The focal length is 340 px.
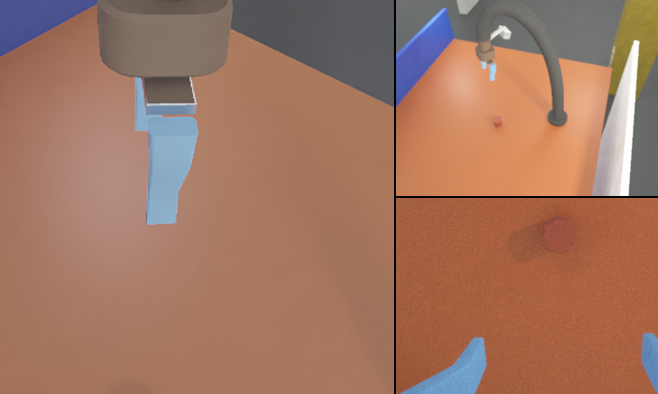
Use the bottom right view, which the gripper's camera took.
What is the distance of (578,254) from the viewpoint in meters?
0.44

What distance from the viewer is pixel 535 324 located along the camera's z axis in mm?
478

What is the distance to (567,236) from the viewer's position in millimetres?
397

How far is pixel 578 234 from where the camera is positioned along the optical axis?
0.43 m

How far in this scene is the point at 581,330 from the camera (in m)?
0.48

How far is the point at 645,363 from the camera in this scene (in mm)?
139

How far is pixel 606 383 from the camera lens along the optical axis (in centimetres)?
50.5

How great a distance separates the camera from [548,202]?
418 millimetres

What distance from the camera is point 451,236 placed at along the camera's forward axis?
0.44m
